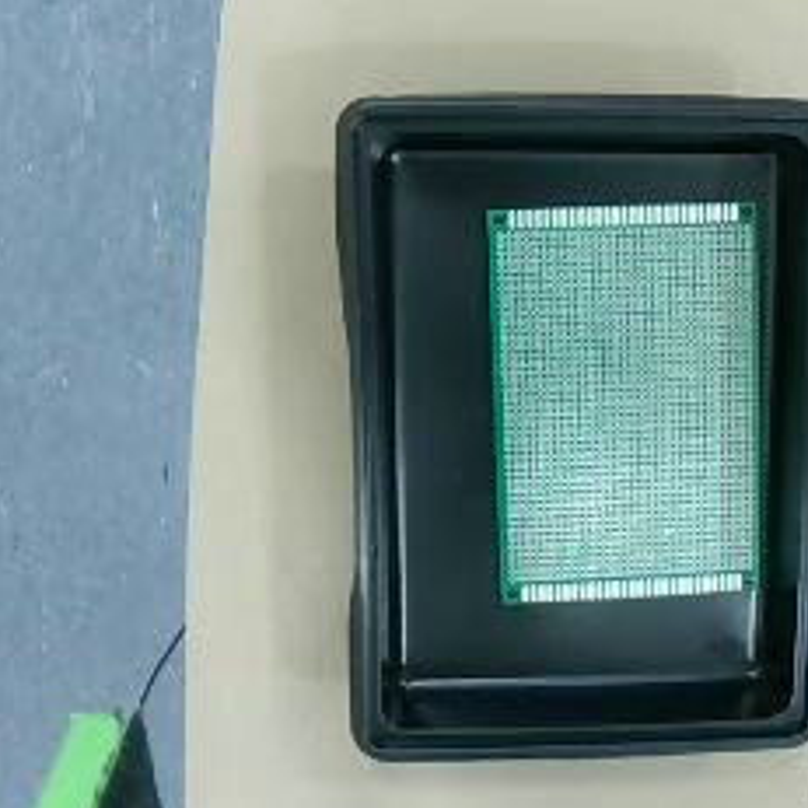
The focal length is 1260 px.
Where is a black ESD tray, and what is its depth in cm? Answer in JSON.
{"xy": [463, 673], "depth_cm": 38.1}
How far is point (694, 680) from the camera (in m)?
0.381
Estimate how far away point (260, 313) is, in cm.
36.7
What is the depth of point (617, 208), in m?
0.363
